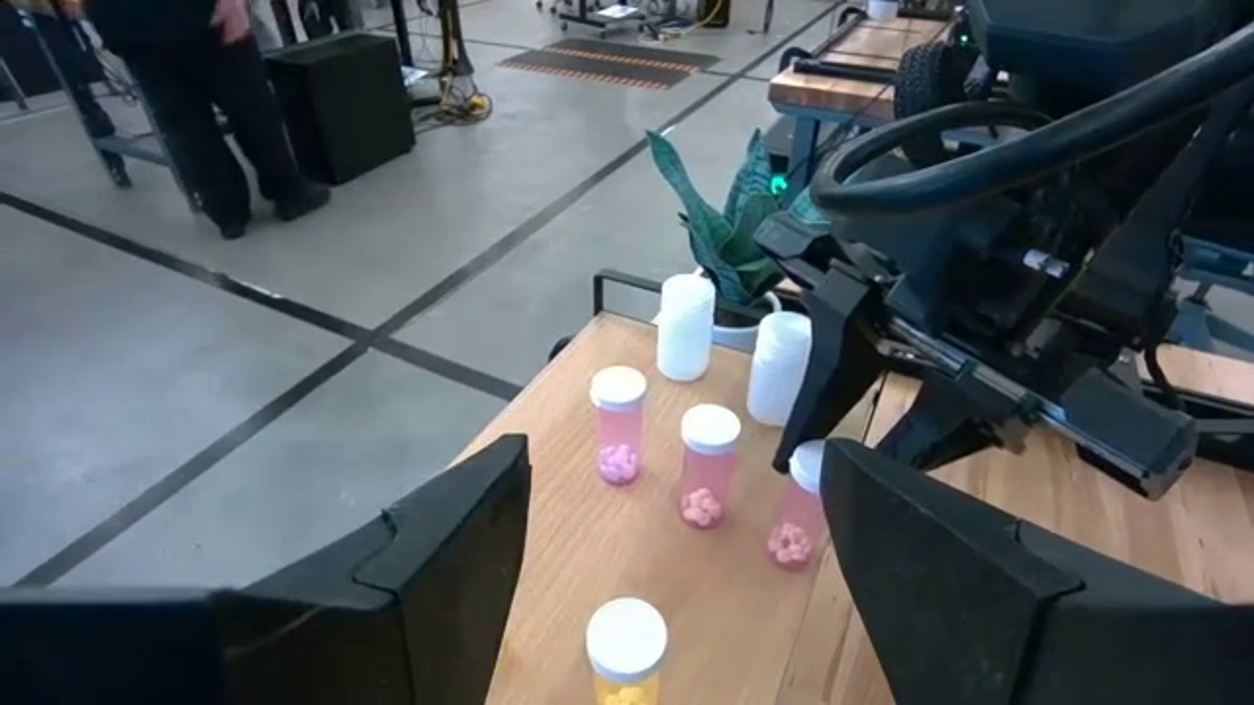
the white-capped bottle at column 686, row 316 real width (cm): 3
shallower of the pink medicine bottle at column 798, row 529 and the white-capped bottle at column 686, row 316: pink medicine bottle
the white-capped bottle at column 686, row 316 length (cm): 7
